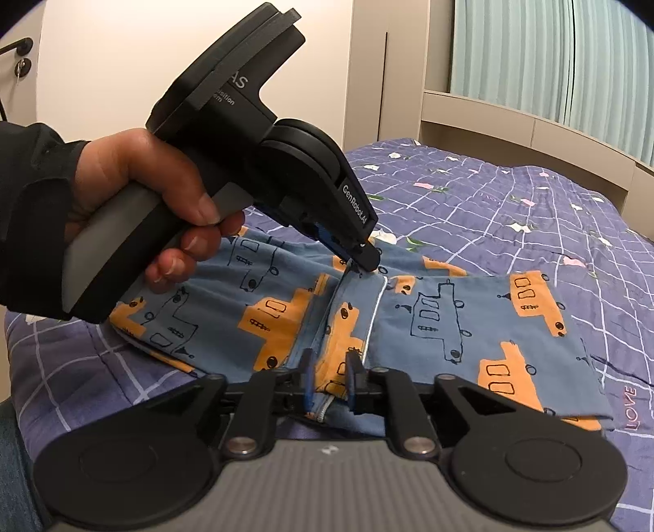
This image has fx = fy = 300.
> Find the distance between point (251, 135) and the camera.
approx. 11.9 cm
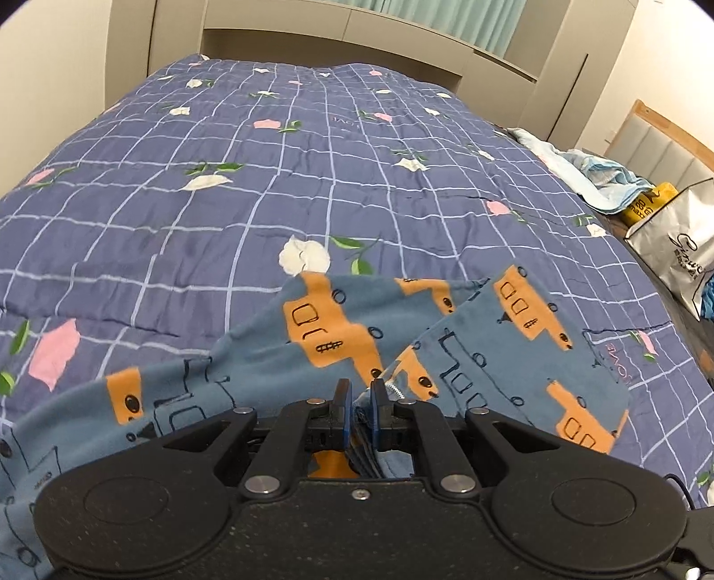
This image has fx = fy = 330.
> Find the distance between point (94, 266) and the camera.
approx. 19.0 cm
